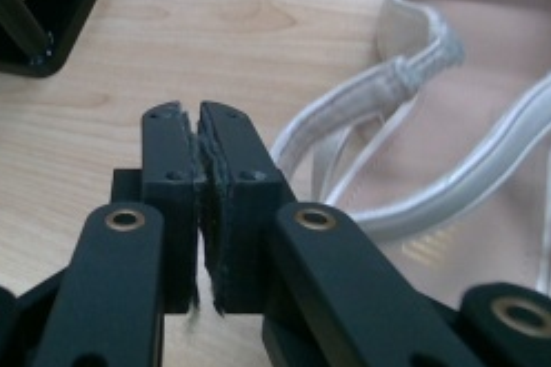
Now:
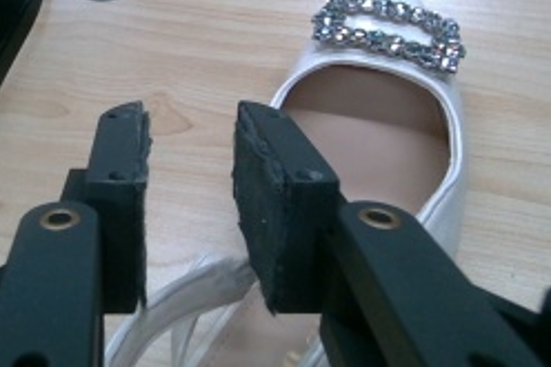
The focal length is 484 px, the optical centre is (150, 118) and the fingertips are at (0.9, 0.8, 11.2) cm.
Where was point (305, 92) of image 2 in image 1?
out of view
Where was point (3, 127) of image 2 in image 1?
[104, 31]
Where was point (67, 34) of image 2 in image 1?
out of view
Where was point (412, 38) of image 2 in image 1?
out of view
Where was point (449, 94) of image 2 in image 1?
out of view
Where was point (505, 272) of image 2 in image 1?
out of view
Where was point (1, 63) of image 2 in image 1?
out of view
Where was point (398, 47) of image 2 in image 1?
out of view
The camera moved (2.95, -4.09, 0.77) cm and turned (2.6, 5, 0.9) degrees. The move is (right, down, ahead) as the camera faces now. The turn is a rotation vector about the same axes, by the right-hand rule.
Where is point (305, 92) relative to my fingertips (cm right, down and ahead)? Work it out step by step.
Match in image 1: out of view, so can't triangulate
Depth by eye ≈ 20.5 cm
Right of the camera = (x - centre x) × depth / focal length = (305 - 150) × 20.5 / 484 = 6.6 cm
Down from the camera = (y - centre y) × depth / focal length = (92 - 118) × 20.5 / 484 = -1.1 cm
From the fingertips = (right, down, depth) - fingertips = (6.6, -1.1, 20.5) - (0.9, 0.8, 11.2) = (5.7, -1.9, 9.3) cm
Between the fingers? no
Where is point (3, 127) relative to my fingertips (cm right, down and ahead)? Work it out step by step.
Match in image 1: (104, 31)
Lens distortion: small
Without the rotation = (104, 31) rotated by (-2.6, -5, -0.9) degrees = (60, 54)
Parallax in y = 54 - 127 = -73 px
Pixels from centre = 54 - 118 = -64 px
Depth = (focal length × move down - pixels from centre × move ahead) / parallax = (484 × (-4.09) - (-64) × 0.77) / (-73) = (-1979.56 - (-49.28)) / (-73) = -1930.28 / (-73) = 26.4 cm
Right of the camera = (x - centre x) × depth / focal length = (3 - 150) × 26.4 / 484 = -8.0 cm
Down from the camera = (y - centre y) × depth / focal length = (127 - 118) × 26.4 / 484 = 0.5 cm
From the fingertips = (right, down, depth) - fingertips = (-8.0, 0.5, 26.4) - (0.9, 0.8, 11.2) = (-8.9, -0.3, 15.2) cm
Between the fingers? no
